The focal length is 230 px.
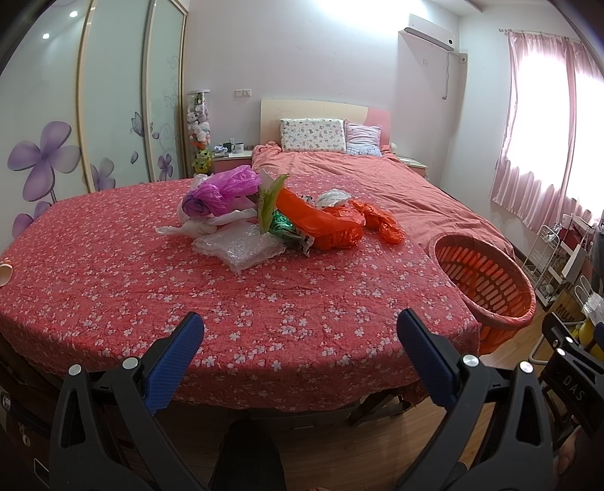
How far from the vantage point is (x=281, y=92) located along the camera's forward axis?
2.118 metres

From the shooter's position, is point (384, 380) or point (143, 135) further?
point (143, 135)

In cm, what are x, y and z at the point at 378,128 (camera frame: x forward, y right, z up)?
(234.2, 89.7, 135.7)

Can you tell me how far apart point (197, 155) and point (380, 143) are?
2073 millimetres

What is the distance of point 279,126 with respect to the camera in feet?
7.339

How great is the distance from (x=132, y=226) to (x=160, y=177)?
1.750 meters

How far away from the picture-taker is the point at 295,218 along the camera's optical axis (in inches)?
12.14

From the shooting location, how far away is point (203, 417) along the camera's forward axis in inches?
24.81

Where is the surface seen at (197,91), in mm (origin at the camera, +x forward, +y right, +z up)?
(1852, -1069, 1608)

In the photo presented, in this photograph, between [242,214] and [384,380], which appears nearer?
[384,380]

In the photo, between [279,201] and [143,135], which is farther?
[143,135]

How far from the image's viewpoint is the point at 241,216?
316 millimetres

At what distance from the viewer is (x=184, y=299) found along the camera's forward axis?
24.6 cm

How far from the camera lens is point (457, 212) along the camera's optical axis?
3.949 feet

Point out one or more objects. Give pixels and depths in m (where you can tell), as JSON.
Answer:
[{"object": "big orange bag", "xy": [324, 223], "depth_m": 0.306}, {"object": "wardrobe", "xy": [56, 132]}, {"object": "clear plastic wrap", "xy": [241, 249]}, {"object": "red flowered cloth", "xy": [113, 272], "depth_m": 0.266}, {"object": "smaller orange bag", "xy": [384, 223], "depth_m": 0.395}, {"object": "purple bag", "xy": [223, 188], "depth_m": 0.335}]

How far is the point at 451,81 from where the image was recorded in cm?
208.3

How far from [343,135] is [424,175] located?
1.123 metres

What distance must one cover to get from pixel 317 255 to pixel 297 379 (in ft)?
0.589
